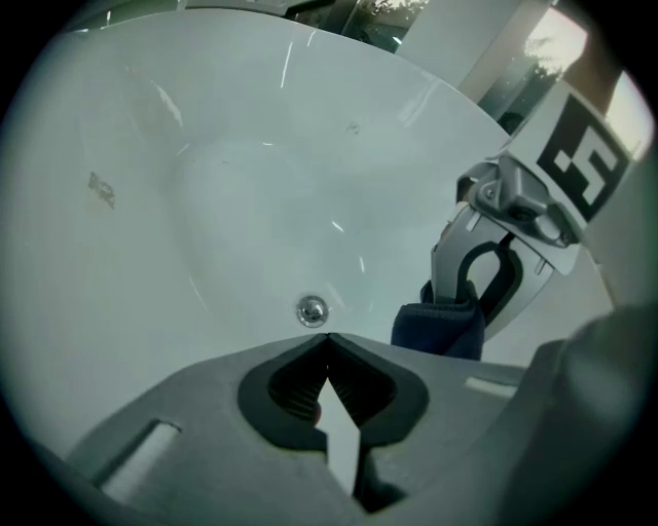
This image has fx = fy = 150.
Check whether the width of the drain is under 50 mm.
Nope.

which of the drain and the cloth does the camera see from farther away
drain

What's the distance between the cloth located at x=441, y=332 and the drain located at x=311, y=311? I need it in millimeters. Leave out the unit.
267

